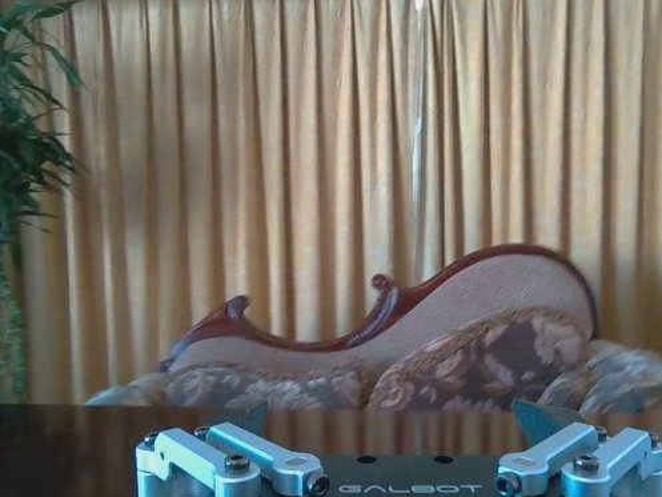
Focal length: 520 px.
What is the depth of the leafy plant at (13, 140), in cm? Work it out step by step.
Actual span ~ 86.9 cm
Edge pixels: (13, 5), (13, 235)
Span in the image = 235 - 5 = 230 px
Depth = focal length * actual span / span in the image = 520 * 86.9 / 230 = 196.5 cm
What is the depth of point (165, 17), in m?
2.546
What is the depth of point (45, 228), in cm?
266.0
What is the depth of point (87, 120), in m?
2.609
